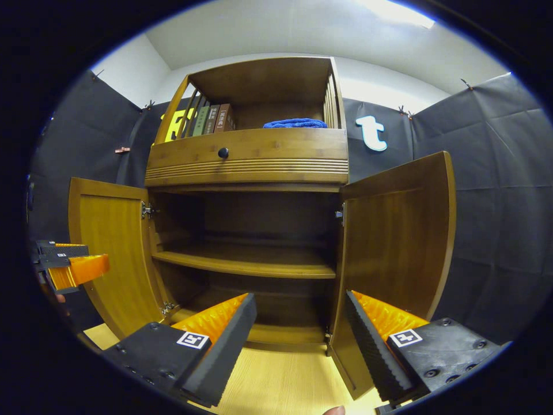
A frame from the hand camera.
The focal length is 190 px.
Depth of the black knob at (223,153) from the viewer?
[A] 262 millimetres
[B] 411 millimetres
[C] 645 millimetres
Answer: B
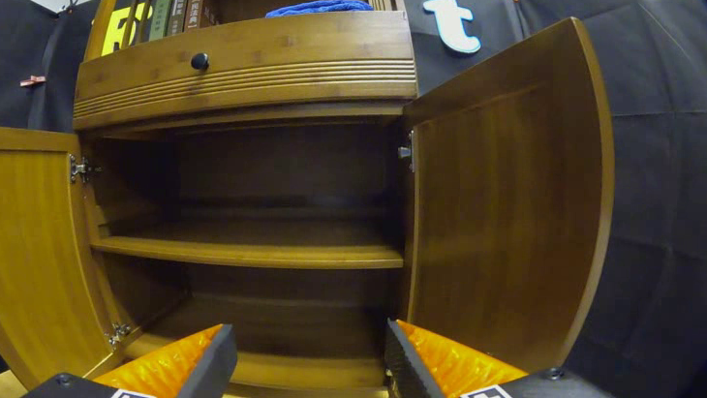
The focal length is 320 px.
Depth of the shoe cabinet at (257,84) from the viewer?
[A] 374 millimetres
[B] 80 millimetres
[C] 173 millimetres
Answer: A
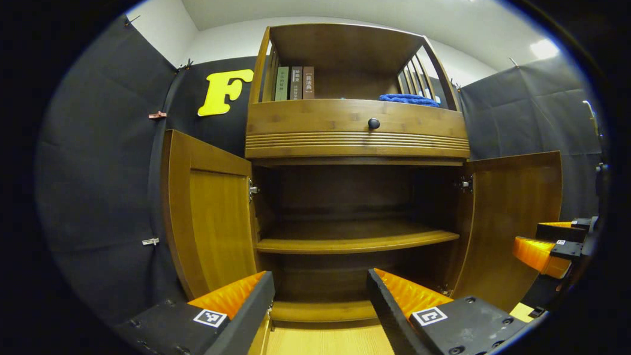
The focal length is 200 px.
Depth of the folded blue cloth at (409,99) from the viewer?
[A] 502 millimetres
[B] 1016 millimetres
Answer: A
